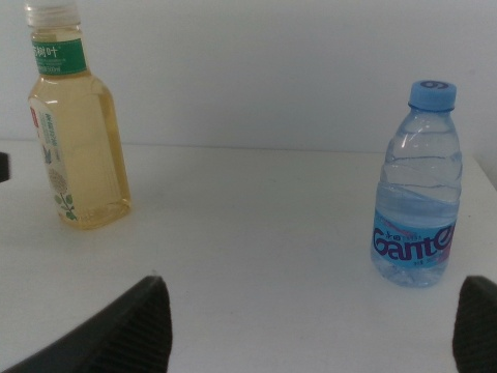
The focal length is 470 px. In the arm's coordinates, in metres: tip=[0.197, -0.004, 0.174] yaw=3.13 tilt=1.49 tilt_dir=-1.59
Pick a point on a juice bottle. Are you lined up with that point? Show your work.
Juice bottle: pixel (69, 131)
Spot straight below the gripper: below the image
Offset right in the image ≈ -0.194 m
Offset up in the image ≈ 0.292 m
Image right, in the arm's axes = (cos(yaw), sin(yaw)) = (cos(3.13), sin(3.13)) = (-1.000, 0.012)
Image up, in the arm's axes = (-sin(yaw), cos(yaw)) = (-0.012, -1.000)
Move = offset right × image right + offset up × image up = -0.194 × (-1.000, 0.012) + 0.292 × (-0.012, -1.000) = (0.190, -0.294) m
New position = tip + move = (0.197, -0.004) + (0.190, -0.294) = (0.387, -0.298) m
Distance to move = √(0.190² + (-0.294)²) = 0.350 m
Lined up (within 0.02 m)? 0.350 ≥ 0.02, so no
